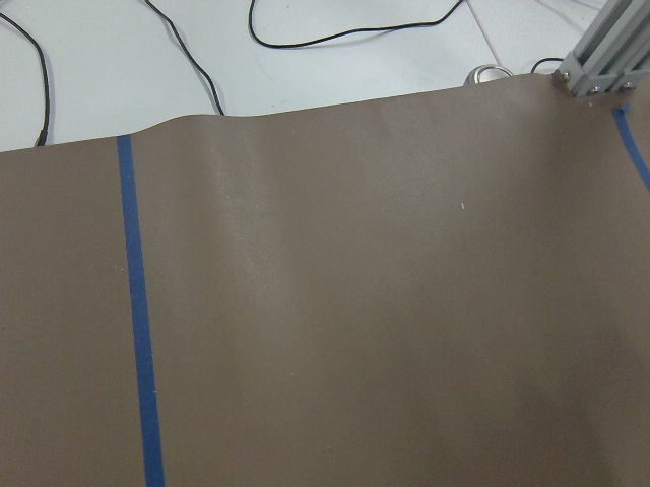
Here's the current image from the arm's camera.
Prompt: closer one? the point at (317, 159) / the point at (502, 347)
Response: The point at (502, 347)

Prompt: If I'm looking through this camera, how far away is the point at (258, 70) in millimeters?
Response: About 535 mm

Prompt: How far off is the point at (453, 44) from whoever took this picture in millimeters?
Response: About 575 mm

Prompt: Distance of the point at (338, 212) from camera < 430 mm? Answer yes or no.
Response: Yes

Prompt: Looking at this photo, is the point at (118, 95) or the point at (536, 150) farther from where the picture was taken?
Response: The point at (118, 95)

